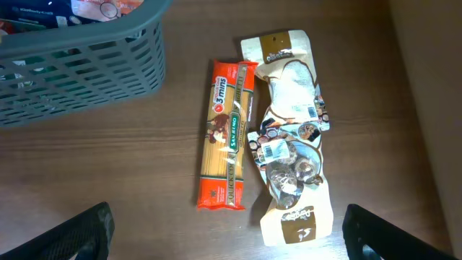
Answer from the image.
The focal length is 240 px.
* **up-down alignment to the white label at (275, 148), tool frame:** down: 16 cm
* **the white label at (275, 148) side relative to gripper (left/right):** right
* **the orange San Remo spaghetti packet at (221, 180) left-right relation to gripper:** left
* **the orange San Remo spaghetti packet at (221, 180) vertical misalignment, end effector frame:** down: 19 cm
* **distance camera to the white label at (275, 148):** 47 cm
